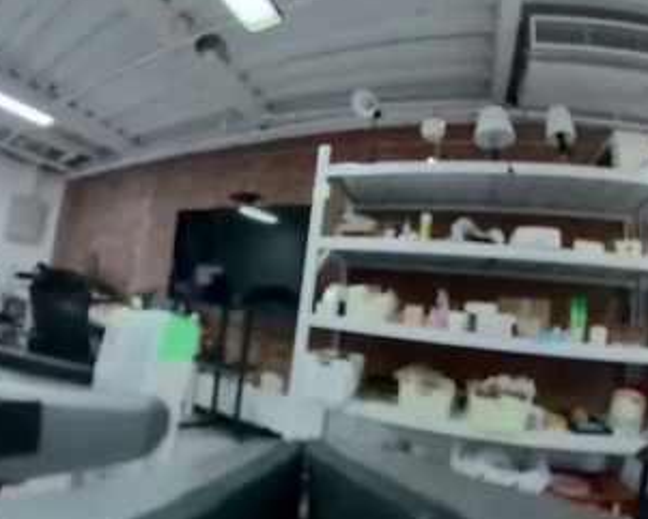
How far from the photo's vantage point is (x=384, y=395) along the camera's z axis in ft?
5.27

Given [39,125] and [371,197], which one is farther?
[39,125]

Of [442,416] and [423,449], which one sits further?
[423,449]

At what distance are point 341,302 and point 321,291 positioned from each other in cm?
46.0

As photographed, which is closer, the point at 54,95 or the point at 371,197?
the point at 371,197

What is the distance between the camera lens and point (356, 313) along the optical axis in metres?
1.63

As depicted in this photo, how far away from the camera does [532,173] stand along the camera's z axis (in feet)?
4.64

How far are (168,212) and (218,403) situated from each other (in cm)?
198.2

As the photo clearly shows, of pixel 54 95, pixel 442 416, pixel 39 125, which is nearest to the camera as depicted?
pixel 442 416

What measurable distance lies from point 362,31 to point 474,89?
1023 mm

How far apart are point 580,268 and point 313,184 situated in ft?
6.28

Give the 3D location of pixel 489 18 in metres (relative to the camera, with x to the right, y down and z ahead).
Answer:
(1.029, -1.492, 1.663)

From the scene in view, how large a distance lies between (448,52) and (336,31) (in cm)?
78.4

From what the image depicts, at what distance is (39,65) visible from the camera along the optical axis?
6.925ft

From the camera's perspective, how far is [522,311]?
59.96 inches

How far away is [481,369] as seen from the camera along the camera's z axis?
181.6cm

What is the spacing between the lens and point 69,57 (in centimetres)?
208.4

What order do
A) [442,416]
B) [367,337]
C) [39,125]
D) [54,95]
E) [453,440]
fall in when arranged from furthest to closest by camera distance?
[39,125], [54,95], [367,337], [453,440], [442,416]

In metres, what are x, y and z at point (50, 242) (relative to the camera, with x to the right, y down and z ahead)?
(-4.285, -0.348, 4.137)

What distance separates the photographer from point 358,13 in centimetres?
181.3

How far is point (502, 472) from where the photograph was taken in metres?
1.08

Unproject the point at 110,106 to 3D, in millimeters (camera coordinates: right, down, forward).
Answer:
(-2235, -1679, 2908)

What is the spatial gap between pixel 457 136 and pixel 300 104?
4.713ft
